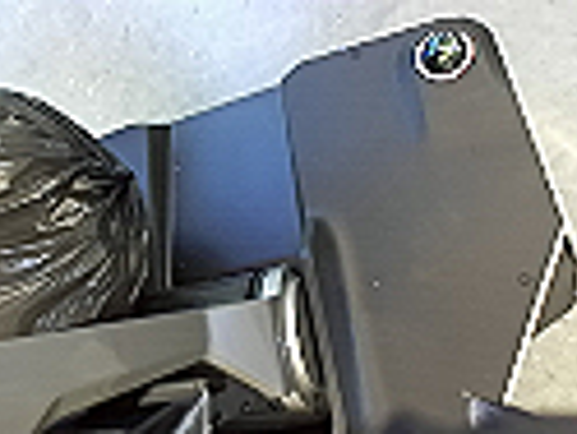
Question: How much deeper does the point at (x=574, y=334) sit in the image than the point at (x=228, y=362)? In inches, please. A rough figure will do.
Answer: 13 in.

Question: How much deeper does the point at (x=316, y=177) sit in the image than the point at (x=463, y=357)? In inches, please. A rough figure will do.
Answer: 3 in.

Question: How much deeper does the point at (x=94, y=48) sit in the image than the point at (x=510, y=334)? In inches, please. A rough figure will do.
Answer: 19 in.

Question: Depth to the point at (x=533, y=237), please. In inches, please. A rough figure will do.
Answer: 14 in.

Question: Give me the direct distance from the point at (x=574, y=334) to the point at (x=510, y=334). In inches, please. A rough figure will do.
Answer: 13 in.

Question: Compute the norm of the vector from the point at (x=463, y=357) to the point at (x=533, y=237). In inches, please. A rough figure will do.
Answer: 5 in.

